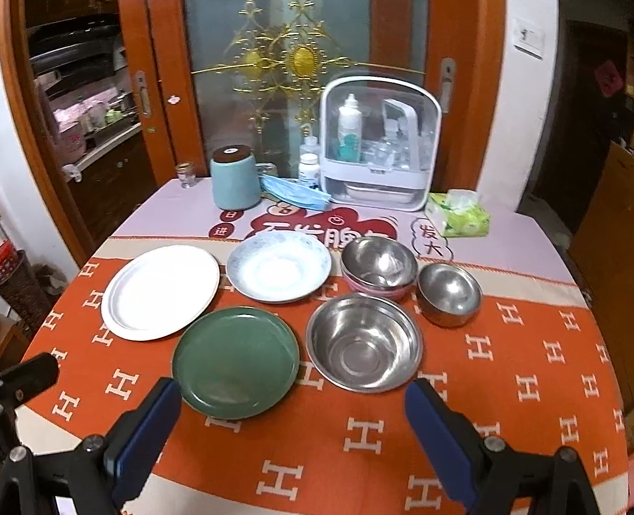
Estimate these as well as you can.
Measured from the camera, the closer of the blue face mask at pixel (294, 190) and the small steel bowl at pixel (449, 293) is the small steel bowl.
Measured from the camera, the pale blue patterned plate at pixel (278, 272) is 0.52 m away.
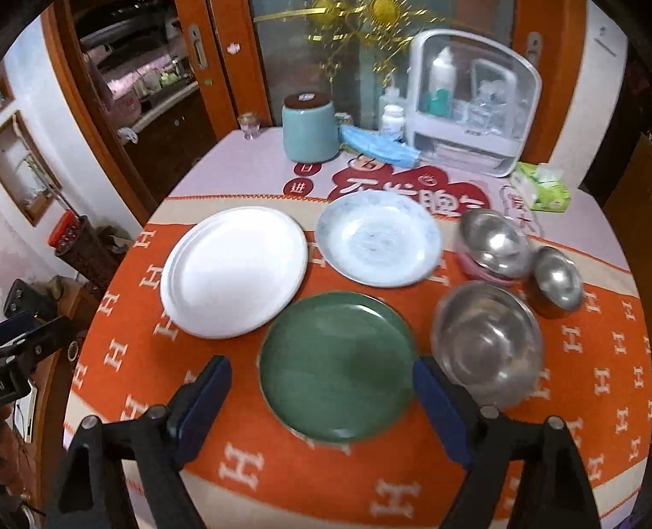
Measured from the camera, the closer of the spot at (294, 146) and the spot at (227, 398) is the spot at (227, 398).
Measured from the camera, the tabletop at pixel (278, 483) is 0.20 m away.
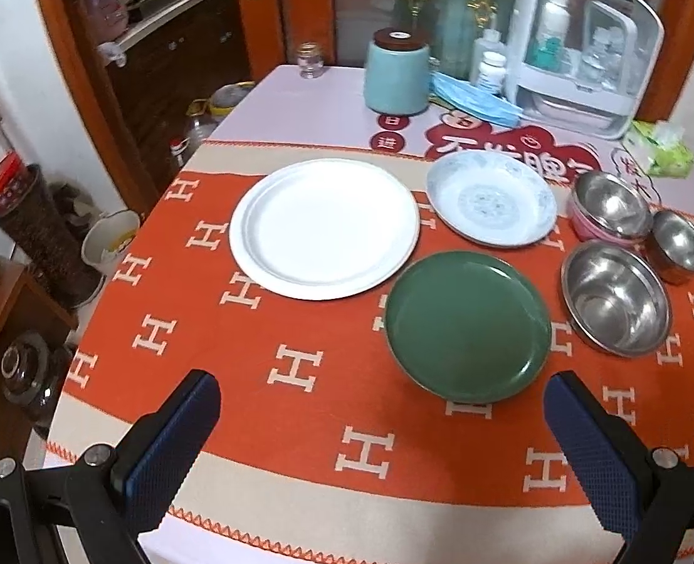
Measured from the camera, the pale blue patterned plate at pixel (491, 206) is 0.48 m away.
